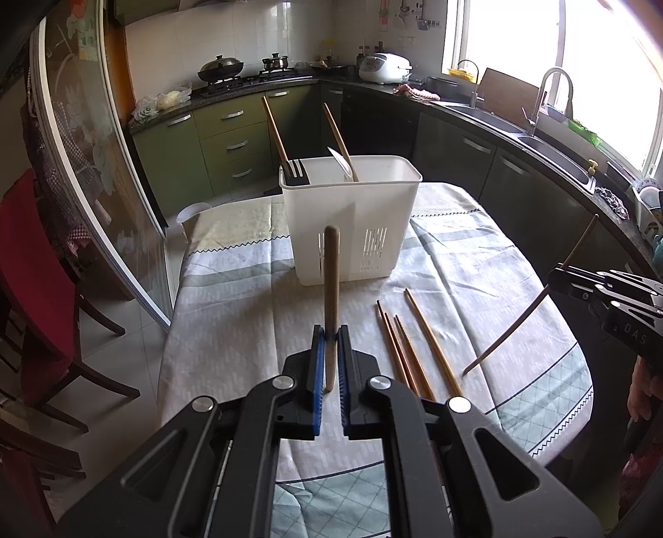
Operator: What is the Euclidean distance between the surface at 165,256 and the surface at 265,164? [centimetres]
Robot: 93.1 cm
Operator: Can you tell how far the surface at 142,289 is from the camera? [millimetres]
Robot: 735 mm
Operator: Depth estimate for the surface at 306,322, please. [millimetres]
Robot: 311 mm
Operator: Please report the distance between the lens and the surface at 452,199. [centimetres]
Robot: 49.8 cm
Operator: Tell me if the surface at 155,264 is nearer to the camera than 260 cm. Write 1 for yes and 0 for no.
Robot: 1
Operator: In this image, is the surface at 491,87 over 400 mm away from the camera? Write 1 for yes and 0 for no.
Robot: 1
